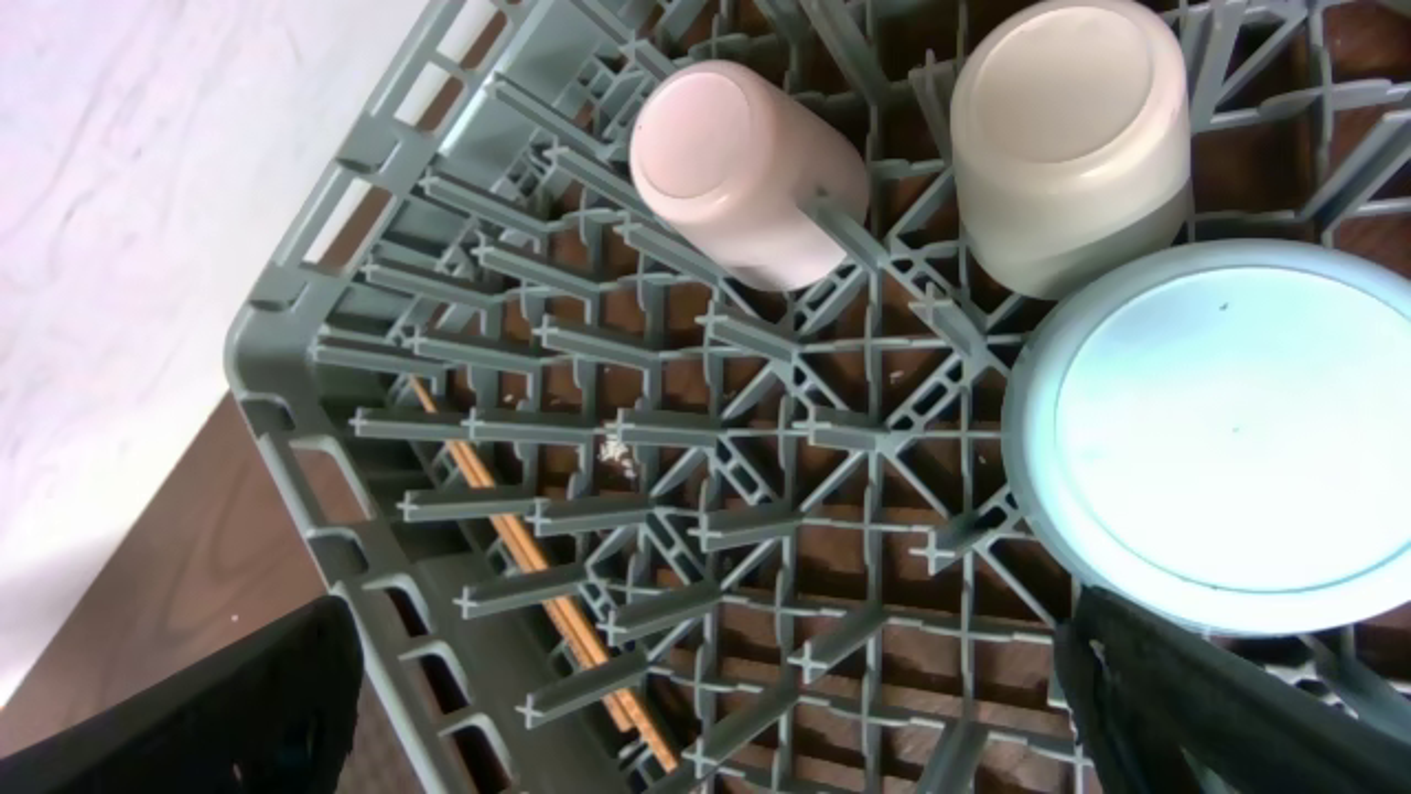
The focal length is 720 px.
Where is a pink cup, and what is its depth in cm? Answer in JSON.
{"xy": [739, 164], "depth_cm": 23.6}
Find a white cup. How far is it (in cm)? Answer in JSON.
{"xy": [1076, 144], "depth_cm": 18.8}
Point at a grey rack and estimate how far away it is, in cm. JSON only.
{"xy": [378, 331], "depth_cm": 44.2}
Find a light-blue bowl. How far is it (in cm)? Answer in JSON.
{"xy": [1224, 431], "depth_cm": 17.6}
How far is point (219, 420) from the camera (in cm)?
55.8
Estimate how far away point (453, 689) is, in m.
0.341
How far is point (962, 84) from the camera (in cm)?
20.2
